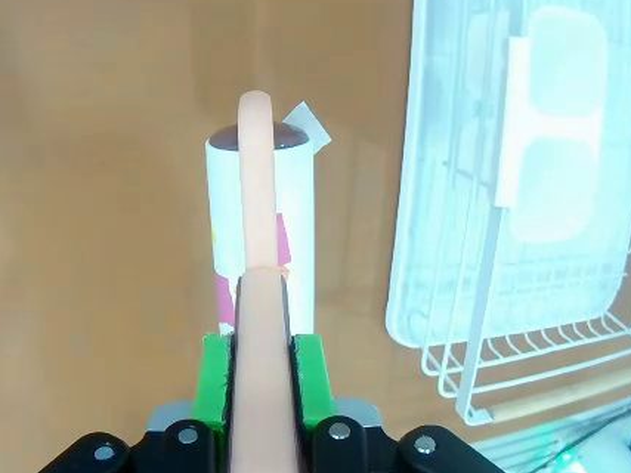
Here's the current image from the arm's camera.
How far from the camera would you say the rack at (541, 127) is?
48.6 cm.
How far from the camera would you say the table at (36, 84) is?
35.3 cm.
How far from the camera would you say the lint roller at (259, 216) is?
16.5 cm.
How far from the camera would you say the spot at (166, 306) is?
44.2 cm.
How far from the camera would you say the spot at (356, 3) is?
40.6 cm.
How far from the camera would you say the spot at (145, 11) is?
36.1 cm.
